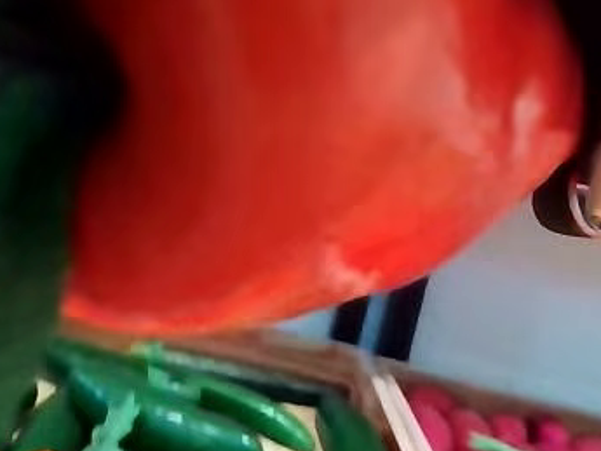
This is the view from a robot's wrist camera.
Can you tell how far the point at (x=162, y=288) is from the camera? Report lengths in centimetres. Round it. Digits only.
9

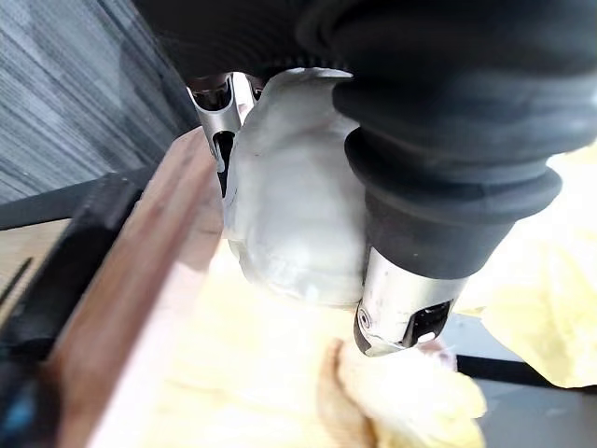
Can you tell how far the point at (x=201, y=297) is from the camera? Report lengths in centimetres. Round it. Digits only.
13

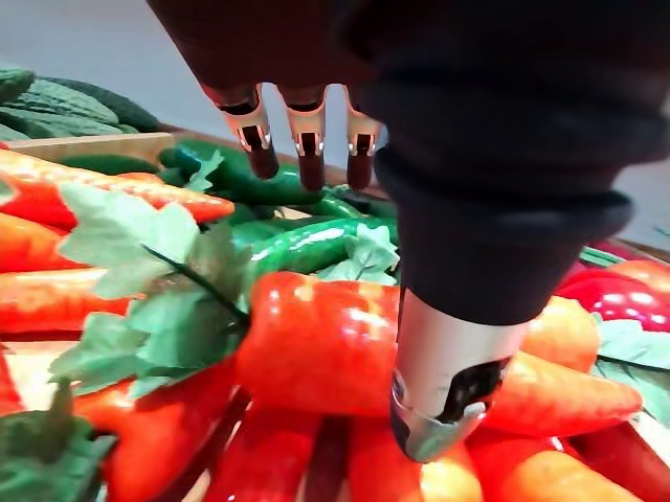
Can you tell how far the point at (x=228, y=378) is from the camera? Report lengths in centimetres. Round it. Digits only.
11

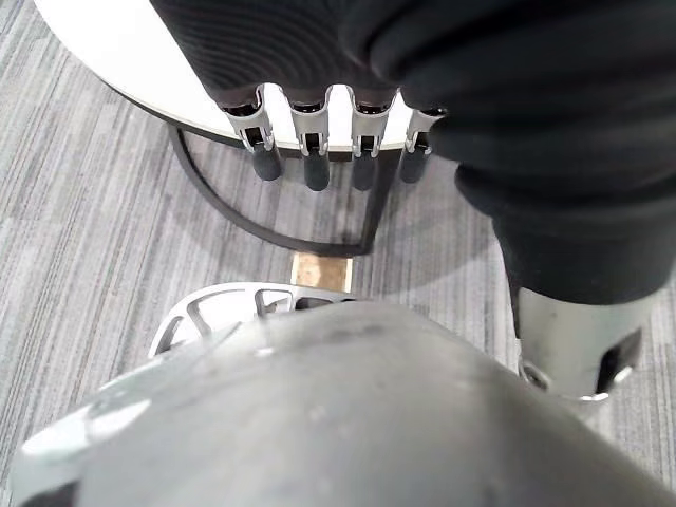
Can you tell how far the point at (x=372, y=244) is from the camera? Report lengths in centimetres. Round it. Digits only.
62

